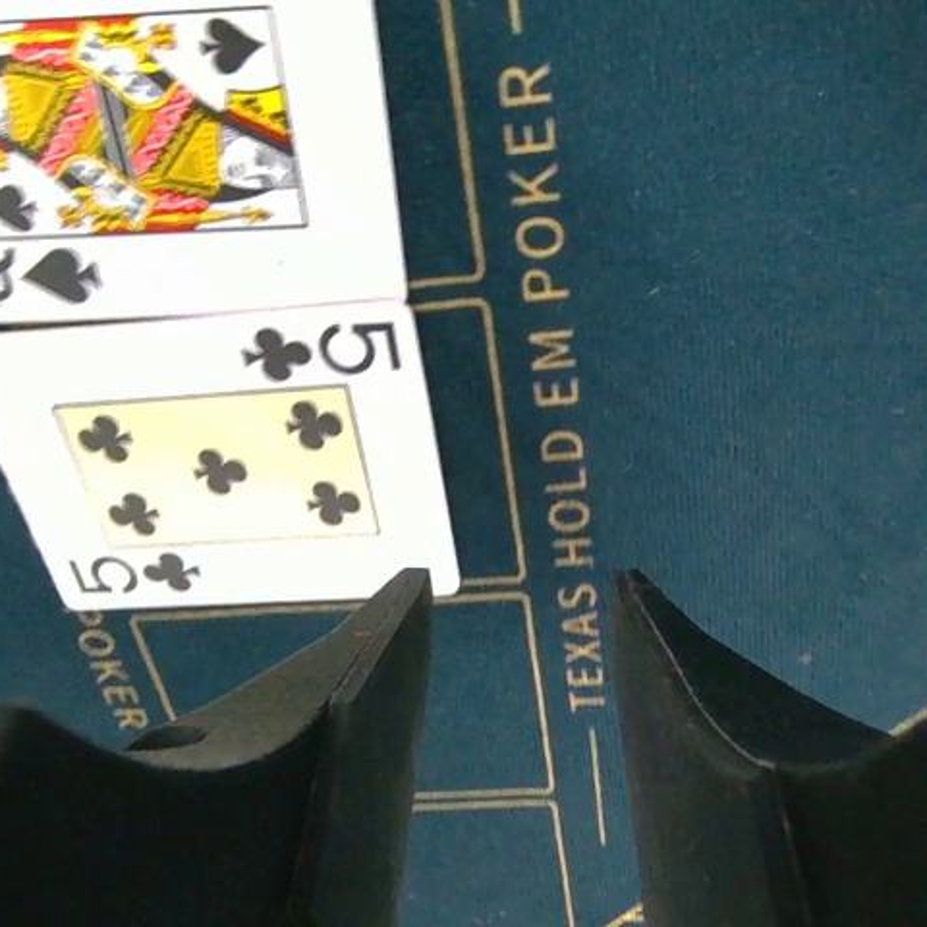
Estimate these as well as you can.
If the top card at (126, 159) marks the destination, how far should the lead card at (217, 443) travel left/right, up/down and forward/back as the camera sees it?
0.6 cm to the left, 4.6 cm up, 2.5 cm back

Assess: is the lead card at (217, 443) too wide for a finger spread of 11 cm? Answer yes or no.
no

